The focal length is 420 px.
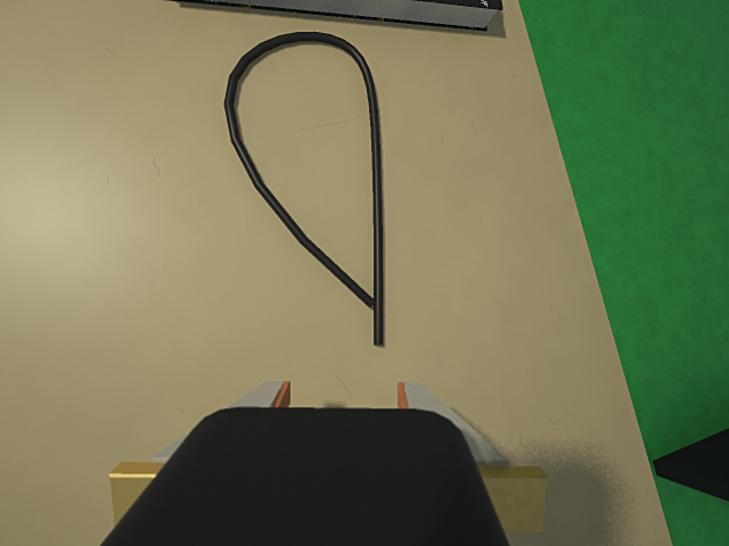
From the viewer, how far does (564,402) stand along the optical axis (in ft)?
0.845

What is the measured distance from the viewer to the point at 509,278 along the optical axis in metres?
0.260

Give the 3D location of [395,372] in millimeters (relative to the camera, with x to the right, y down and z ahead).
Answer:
(18, 56, 235)

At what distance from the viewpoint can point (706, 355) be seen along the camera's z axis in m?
1.415

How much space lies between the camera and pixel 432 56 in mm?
269

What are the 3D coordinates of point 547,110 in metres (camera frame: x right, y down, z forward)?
(0.125, -0.111, 0.286)

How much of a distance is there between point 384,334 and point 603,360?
0.148 m

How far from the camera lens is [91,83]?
21.7 cm

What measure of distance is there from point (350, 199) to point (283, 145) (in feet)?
0.159

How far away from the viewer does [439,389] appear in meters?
0.239

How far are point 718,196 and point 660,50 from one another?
58.6 cm

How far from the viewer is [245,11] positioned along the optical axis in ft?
0.797

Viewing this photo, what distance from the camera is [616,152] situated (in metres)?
1.443

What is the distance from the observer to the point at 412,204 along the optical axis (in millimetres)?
252

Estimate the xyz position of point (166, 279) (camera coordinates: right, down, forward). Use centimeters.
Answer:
(-10.0, 0.3, 21.3)

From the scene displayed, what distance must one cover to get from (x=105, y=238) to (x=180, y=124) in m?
0.071

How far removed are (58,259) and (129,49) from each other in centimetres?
11.7
